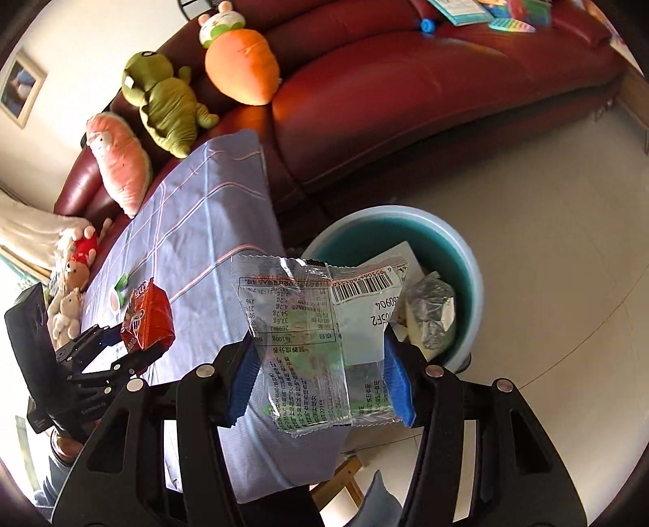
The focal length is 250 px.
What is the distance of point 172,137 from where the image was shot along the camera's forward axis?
0.679m

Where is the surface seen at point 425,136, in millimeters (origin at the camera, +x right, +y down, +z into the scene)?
(240, -290, 486)

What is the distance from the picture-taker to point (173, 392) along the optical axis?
0.217 feet

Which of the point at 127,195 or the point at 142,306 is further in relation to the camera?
the point at 127,195

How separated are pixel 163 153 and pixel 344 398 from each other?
1.127 metres

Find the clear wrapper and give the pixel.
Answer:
[321, 345]

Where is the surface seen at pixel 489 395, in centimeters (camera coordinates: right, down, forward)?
(5.6, 4.5, 6.0)

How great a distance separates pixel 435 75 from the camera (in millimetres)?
402

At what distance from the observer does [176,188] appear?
0.517m

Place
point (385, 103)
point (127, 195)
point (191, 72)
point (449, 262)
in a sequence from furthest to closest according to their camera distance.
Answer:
1. point (127, 195)
2. point (191, 72)
3. point (385, 103)
4. point (449, 262)

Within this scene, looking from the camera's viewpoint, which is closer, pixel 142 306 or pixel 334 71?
pixel 142 306

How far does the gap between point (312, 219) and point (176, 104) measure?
2.138 ft

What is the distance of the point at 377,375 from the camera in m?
0.118

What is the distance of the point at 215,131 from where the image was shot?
0.715 meters

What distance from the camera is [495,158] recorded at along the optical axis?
0.693 meters

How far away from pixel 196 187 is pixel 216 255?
0.223 meters

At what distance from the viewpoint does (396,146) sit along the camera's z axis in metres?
0.502

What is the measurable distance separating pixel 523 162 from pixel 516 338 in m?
0.629
